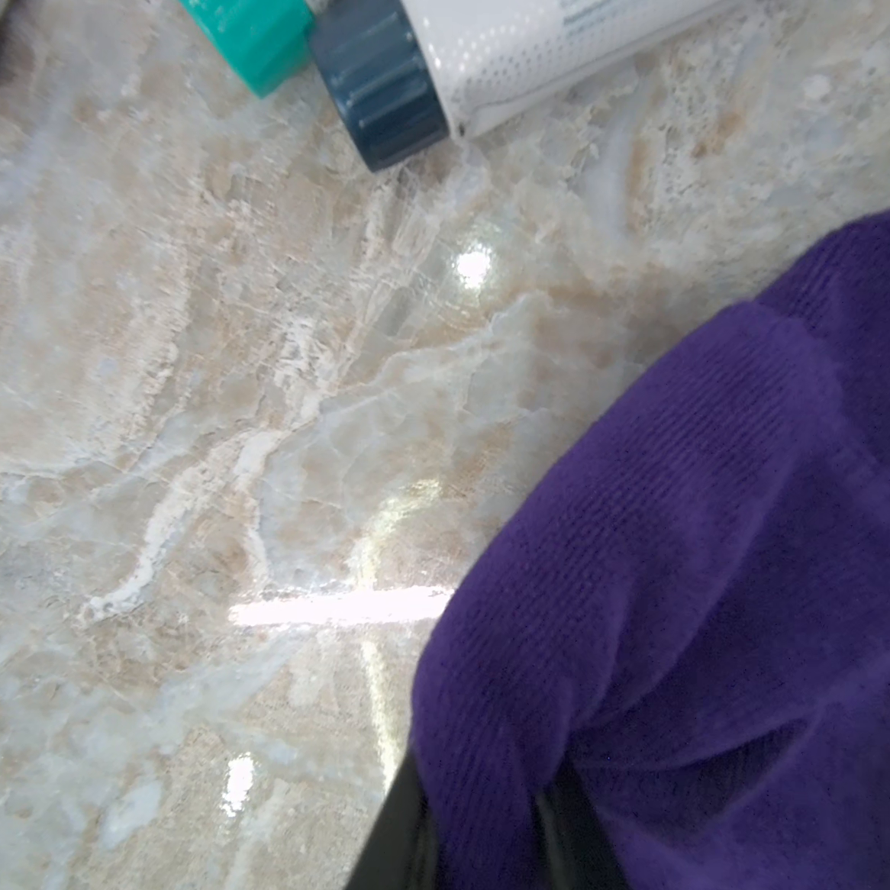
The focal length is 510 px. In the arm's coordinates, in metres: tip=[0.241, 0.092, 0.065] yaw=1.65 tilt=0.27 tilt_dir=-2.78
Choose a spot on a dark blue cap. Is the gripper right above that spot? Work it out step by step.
Dark blue cap: pixel (365, 49)
Spot straight below the gripper: (505, 751)
Error right in the picture ≈ -0.030 m
Error up in the picture ≈ 0.120 m
Picture right, in the arm's axes = (cos(yaw), sin(yaw)) = (cos(1.65), sin(1.65)) = (-0.079, 0.997)
Picture up, in the arm's axes = (-sin(yaw), cos(yaw)) = (-0.997, -0.079)
Move = error right × picture right + error up × picture up = -0.030 × (-0.079, 0.997) + 0.120 × (-0.997, -0.079) = (-0.117, -0.039) m
Target = tip + move = (0.241, 0.092) + (-0.117, -0.039) = (0.124, 0.053) m
Distance to move = √((-0.117)² + (-0.039)²) = 0.123 m
Lined up (within 0.02 m)? 0.123 ≥ 0.02, so no
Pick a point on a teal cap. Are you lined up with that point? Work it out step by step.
Teal cap: pixel (274, 55)
Spot straight below the gripper: (505, 751)
Error right in the picture ≈ -0.051 m
Error up in the picture ≈ 0.122 m
Picture right, in the arm's axes = (cos(yaw), sin(yaw)) = (cos(1.65), sin(1.65)) = (-0.079, 0.997)
Picture up, in the arm's axes = (-sin(yaw), cos(yaw)) = (-0.997, -0.079)
Move = error right × picture right + error up × picture up = -0.051 × (-0.079, 0.997) + 0.122 × (-0.997, -0.079) = (-0.118, -0.060) m
Target = tip + move = (0.241, 0.092) + (-0.118, -0.060) = (0.123, 0.032) m
Distance to move = √((-0.118)² + (-0.060)²) = 0.132 m
Lined up (within 0.02 m)? 0.132 ≥ 0.02, so no
